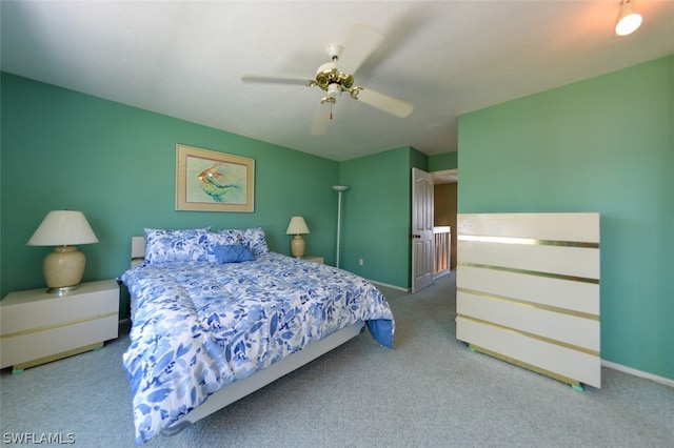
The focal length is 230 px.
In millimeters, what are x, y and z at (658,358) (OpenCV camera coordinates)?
(2436, 1017, 1758)

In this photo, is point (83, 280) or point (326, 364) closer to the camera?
point (326, 364)

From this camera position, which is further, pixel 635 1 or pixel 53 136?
pixel 53 136

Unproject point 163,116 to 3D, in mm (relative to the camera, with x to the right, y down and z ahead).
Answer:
(-2116, -1318, 2836)

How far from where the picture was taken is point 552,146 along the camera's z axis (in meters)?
2.16

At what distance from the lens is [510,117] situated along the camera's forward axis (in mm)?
2391

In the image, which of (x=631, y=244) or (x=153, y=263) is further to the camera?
(x=153, y=263)

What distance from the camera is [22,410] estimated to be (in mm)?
1409

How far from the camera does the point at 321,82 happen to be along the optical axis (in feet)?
5.49

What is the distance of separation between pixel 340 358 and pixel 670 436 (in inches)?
78.4

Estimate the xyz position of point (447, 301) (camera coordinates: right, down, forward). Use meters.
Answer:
(1.66, 1.17, 3.51)

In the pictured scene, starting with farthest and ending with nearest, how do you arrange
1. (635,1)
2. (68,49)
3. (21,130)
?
1. (21,130)
2. (68,49)
3. (635,1)

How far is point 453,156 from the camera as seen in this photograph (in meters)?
4.06

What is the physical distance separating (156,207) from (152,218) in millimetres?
135

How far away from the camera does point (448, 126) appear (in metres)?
3.05

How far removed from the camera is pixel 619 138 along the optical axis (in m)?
1.89

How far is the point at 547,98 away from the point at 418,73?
1.30m

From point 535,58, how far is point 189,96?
3.12 meters

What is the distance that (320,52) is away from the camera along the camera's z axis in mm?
1740

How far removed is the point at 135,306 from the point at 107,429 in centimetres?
72

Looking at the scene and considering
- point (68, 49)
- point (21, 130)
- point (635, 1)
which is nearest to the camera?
point (635, 1)

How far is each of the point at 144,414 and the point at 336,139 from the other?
3.48 m

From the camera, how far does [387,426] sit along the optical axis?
1366mm
